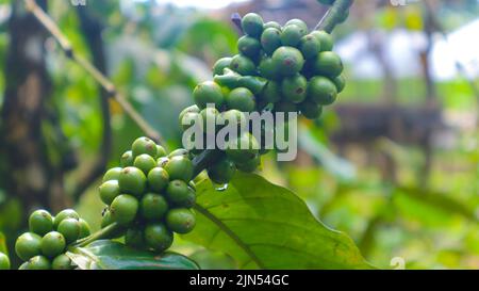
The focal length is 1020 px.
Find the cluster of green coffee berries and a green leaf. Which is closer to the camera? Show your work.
Cluster of green coffee berries: at (265, 85), depth ≈ 41.7 cm
Green leaf: at (268, 228), depth ≈ 48.0 cm
Compare the depths: 41.7 < 48.0
Answer: cluster of green coffee berries
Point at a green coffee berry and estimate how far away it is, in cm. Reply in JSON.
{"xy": [287, 60], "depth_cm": 40.7}
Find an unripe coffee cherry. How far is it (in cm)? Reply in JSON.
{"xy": [208, 94], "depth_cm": 40.9}
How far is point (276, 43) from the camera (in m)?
0.420
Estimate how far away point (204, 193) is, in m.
0.465
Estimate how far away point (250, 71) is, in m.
0.420
